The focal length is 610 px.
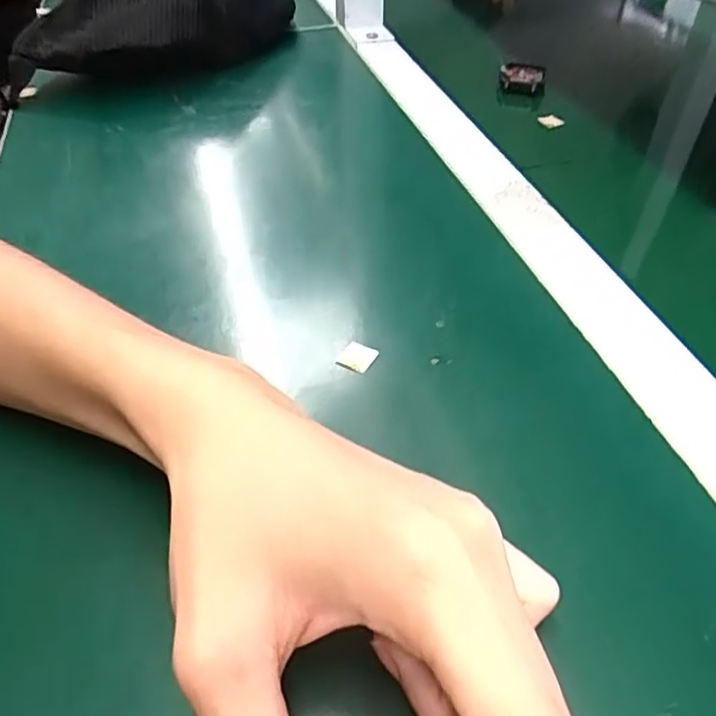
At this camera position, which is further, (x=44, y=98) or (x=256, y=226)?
(x=44, y=98)

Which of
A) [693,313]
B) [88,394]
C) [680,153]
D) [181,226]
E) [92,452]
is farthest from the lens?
[693,313]

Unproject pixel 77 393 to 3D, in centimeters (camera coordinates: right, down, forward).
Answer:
(-10.0, 1.3, 21.8)

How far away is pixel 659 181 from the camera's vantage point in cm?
87.3

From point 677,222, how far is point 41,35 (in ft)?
3.432

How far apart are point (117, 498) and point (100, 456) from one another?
0.071ft

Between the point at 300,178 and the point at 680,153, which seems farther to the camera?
the point at 680,153

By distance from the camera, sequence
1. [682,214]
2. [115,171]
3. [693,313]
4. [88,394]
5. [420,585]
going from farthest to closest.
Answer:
[693,313], [682,214], [115,171], [88,394], [420,585]

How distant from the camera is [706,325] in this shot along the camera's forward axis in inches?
49.47

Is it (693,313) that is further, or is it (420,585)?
(693,313)

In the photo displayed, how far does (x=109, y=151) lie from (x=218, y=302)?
193mm

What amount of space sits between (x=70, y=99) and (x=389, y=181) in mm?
299

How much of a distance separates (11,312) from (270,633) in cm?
16.1

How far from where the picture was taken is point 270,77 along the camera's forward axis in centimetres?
53.0

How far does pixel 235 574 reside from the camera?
16.0 centimetres

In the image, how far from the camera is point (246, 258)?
419 millimetres

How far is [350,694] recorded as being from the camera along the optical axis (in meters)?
0.190

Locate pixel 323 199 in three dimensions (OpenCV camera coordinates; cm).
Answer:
(-2.3, -10.7, 41.5)

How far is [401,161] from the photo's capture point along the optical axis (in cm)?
39.9

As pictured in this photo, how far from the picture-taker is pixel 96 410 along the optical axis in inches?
8.57

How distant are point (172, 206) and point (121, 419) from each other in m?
0.210

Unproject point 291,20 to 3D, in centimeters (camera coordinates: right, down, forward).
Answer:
(-6.6, -33.6, 61.0)

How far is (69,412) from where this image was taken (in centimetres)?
22.8
